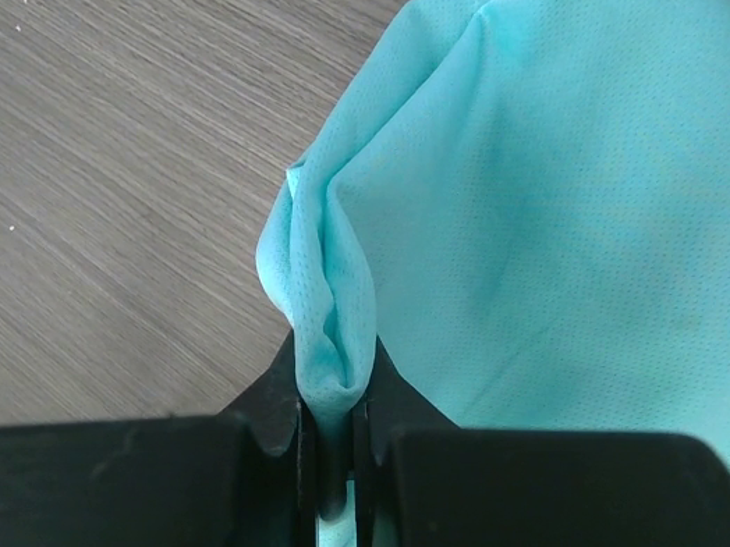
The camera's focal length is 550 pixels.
[request] From this vantage point, how far off is the point at (84, 77)? A rough figure will do.
[reply] Roughly 25 centimetres.
[request] the camera and the point at (701, 188) less than 7 centimetres apart? (yes/no)
[reply] no
[request] Tell me how far into the scene the point at (704, 287) sits, measured from the camera. A rough figure will do.
[reply] 16 centimetres from the camera.
